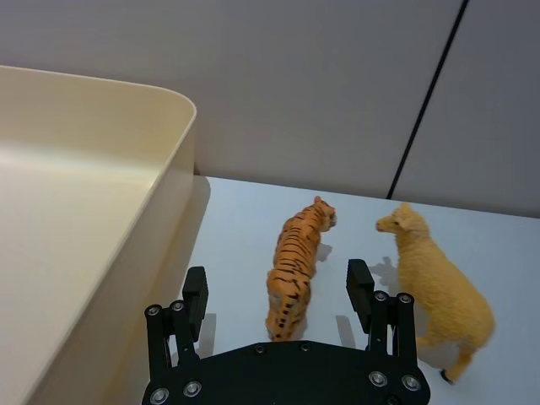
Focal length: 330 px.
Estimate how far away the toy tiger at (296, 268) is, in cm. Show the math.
Physical span ≈ 2.5 cm
Opposite edges: (273, 261), (314, 274)
Apparent span = √((314 - 273)² + (274 - 261)²) = 43 px
Distance from the camera = focal length × physical span / apparent span = 330 × 2.5 / 43 = 19.2 cm
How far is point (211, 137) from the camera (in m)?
0.319
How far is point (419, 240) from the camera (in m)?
0.202
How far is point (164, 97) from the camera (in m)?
0.274
